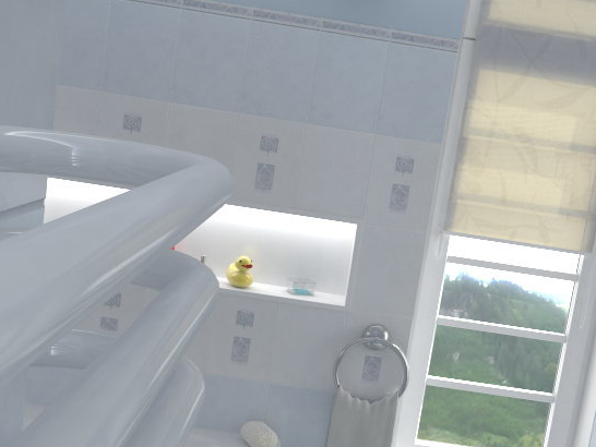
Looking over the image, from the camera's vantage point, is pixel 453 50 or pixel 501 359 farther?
pixel 501 359

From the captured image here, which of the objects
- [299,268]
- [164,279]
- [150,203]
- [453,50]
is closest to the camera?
[150,203]

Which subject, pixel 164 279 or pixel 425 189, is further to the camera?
pixel 425 189

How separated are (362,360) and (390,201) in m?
0.62

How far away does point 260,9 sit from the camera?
3.54 metres

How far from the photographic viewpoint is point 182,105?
3596mm

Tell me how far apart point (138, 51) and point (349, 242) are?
1073mm

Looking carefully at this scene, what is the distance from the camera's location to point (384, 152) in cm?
358

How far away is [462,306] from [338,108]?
950 millimetres

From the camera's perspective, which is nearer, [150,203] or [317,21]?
[150,203]

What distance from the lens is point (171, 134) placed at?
3.61 metres

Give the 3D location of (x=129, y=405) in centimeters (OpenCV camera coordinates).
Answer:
(-4, 4, 22)

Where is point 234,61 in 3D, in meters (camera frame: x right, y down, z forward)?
(-0.23, -0.59, 3.57)

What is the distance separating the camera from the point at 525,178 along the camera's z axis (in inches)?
147

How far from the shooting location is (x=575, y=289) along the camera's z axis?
3.80 meters

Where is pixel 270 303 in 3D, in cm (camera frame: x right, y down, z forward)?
(-10, 30, 367)

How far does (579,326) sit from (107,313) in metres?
1.85

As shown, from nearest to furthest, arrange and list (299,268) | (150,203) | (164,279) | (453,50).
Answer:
(150,203) < (164,279) < (453,50) < (299,268)

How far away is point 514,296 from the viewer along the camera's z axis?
3.83m

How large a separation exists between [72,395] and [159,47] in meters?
3.47

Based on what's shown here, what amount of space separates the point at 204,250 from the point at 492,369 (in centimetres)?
125

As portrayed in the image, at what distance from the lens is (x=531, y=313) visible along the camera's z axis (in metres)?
3.83

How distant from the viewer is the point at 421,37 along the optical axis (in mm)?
3523
